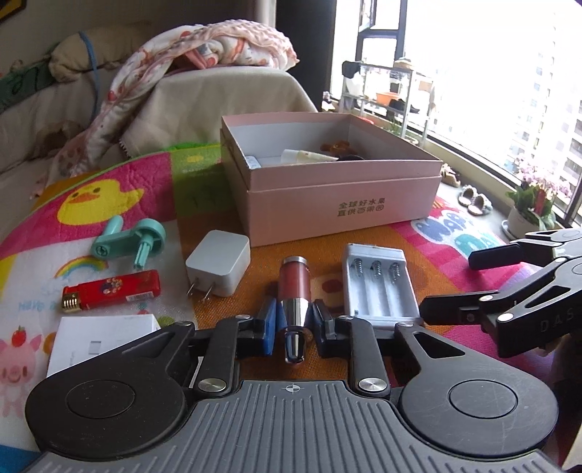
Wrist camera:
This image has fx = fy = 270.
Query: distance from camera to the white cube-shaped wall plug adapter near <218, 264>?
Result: 0.17 m.
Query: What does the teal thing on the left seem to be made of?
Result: Probably plastic
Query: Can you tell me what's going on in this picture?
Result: A black gripper is around a small red and silver object, with an open pink box and several small white, red and teal items nearby in a bright room.
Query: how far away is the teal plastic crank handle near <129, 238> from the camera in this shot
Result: 0.19 m.
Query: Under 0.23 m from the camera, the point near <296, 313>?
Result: Yes.
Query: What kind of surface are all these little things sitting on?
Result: They are on a flat surface with a colourful, cartoon-style printed pattern.
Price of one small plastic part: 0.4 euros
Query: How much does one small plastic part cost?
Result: One small plastic part costs 0.4 euros.
